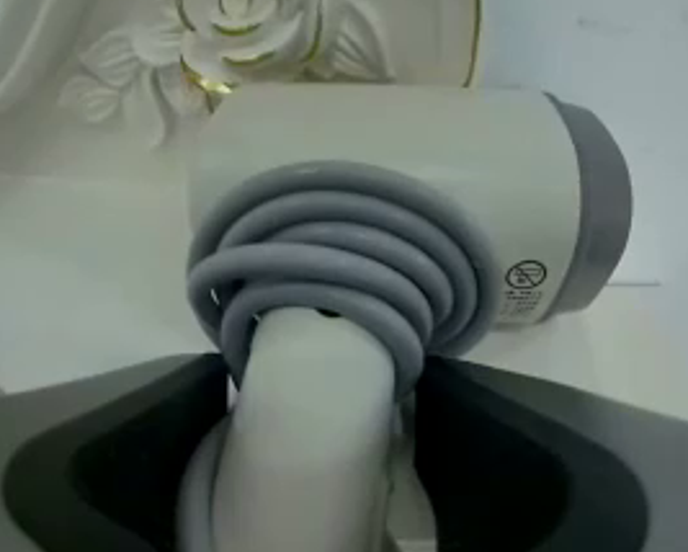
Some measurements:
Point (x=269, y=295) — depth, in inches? 3.3
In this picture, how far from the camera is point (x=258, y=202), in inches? 3.3
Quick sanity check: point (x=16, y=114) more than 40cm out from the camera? no
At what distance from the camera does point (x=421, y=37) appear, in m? 0.115
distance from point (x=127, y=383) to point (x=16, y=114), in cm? 21.8
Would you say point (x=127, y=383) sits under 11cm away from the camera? yes
